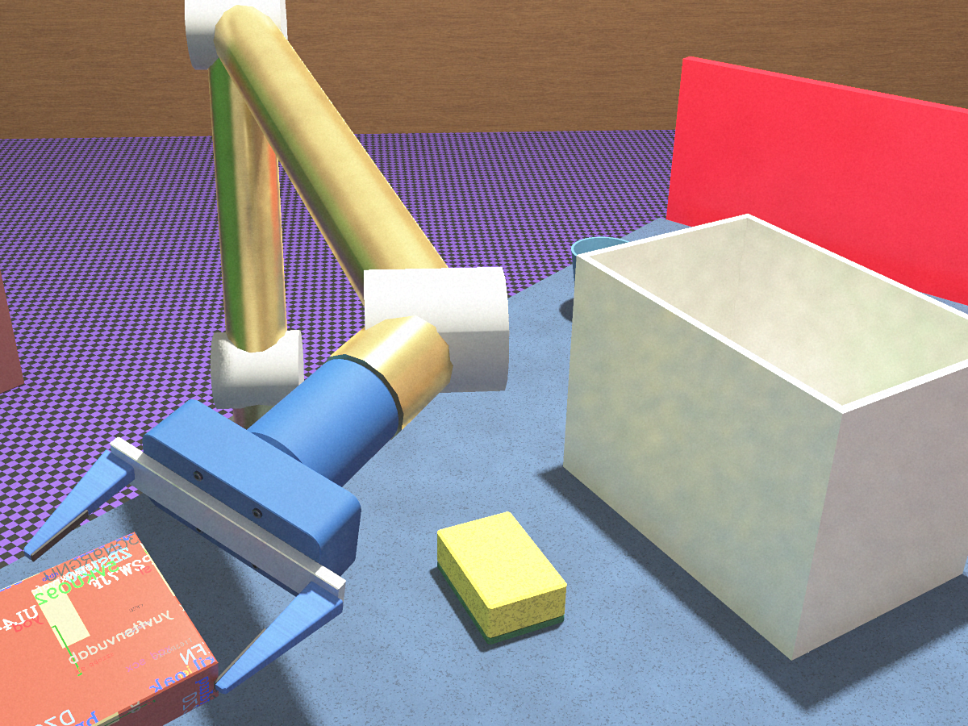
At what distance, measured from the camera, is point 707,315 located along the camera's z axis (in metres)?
1.066

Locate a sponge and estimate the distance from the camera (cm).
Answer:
(500, 577), 85.7 cm

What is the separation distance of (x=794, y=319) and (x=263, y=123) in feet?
1.688

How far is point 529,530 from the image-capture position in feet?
3.188

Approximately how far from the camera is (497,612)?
0.832 metres

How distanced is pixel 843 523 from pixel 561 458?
0.335m

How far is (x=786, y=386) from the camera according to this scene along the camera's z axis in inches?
30.32

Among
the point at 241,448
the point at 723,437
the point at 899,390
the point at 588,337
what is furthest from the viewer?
the point at 588,337

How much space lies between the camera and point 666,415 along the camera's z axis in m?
0.898

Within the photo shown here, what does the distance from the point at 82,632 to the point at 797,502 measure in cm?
52.0

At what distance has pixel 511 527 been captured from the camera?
911mm

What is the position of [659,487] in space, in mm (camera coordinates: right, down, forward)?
(148, 105, 931)

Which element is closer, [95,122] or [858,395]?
[858,395]

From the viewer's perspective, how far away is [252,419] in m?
1.006

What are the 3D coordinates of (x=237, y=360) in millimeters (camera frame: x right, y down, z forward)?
(-218, -2, 976)

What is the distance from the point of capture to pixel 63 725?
1.343ft

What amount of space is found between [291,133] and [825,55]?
3872 millimetres

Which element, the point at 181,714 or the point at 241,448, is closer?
the point at 181,714
